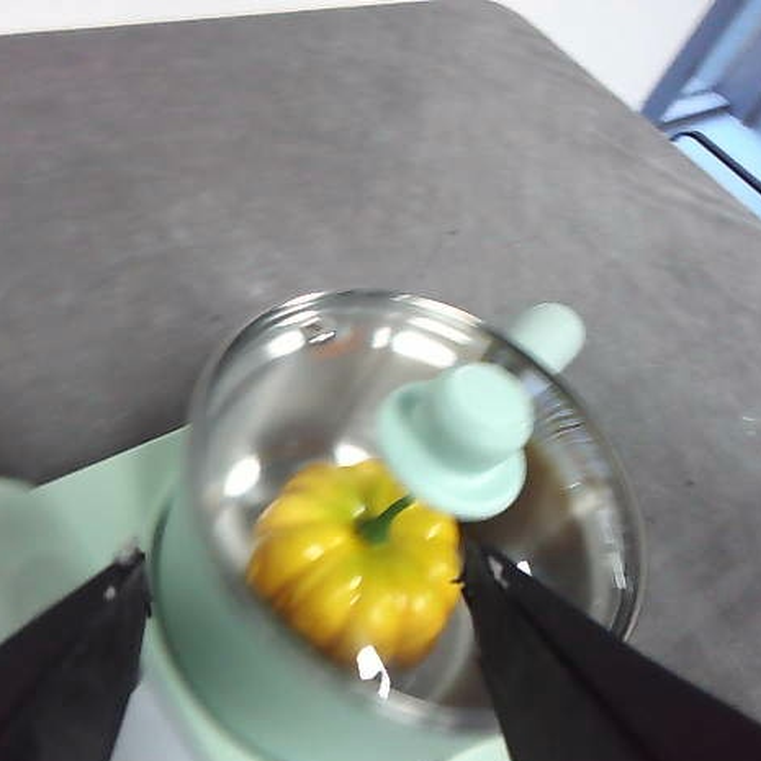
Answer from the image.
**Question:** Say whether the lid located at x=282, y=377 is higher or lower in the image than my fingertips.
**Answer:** In the image, the lid located at x=282, y=377 appears higher than the fingertips.

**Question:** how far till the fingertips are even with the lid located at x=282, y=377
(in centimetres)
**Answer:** I'd say 14.4 cm.

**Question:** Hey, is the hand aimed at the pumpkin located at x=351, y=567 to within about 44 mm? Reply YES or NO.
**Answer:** NO

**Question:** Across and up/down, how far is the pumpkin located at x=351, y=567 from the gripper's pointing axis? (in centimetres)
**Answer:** The sideways and vertical offset from the gripper's axis to the pumpkin located at x=351, y=567 is 1.3 cm to the right and 7.7 cm down.

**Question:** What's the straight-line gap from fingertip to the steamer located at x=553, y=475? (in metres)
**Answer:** About 0.187 m straight-line.

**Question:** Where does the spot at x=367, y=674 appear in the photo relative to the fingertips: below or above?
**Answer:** The spot at x=367, y=674 appears below the fingertips in the photo.

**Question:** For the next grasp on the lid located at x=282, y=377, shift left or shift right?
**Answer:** It's left for the lid located at x=282, y=377.

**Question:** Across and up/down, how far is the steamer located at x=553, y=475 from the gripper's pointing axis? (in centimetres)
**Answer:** You'd move 9.2 cm to the right and 5.9 cm down.

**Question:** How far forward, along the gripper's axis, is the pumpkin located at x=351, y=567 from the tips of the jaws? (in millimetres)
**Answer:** Estimated 117 mm.

